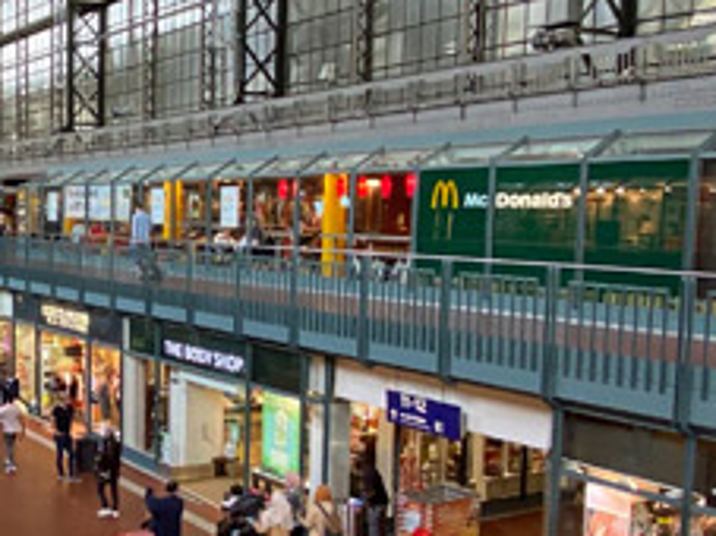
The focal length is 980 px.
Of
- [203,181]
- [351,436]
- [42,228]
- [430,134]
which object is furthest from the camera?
[42,228]

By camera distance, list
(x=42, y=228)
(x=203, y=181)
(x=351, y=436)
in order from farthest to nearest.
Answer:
(x=42, y=228) > (x=203, y=181) > (x=351, y=436)

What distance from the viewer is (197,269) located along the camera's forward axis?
15951mm

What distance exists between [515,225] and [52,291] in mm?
9779

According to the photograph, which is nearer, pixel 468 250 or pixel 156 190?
pixel 468 250

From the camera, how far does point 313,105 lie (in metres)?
23.3

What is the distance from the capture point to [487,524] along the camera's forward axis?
16.1 metres

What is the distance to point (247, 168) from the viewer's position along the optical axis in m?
21.3

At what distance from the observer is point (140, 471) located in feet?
58.8

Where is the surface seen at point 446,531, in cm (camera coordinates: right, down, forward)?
(104, 362, 1435)

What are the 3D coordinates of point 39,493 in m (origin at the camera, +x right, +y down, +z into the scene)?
(-5.21, 3.73, 15.43)

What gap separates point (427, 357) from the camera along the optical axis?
11.9 meters

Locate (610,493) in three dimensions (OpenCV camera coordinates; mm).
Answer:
(2343, 2264, 10953)

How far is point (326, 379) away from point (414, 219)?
163 inches

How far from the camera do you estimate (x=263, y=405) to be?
15.7 metres

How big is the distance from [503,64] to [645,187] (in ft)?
14.4

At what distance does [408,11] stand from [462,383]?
11.9 m

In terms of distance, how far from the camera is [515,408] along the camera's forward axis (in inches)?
454

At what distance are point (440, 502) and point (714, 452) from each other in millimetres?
4921

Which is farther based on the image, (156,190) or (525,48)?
(156,190)

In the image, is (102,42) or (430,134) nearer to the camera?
(430,134)

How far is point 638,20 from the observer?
18.3m

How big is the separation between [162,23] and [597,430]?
72.8 feet
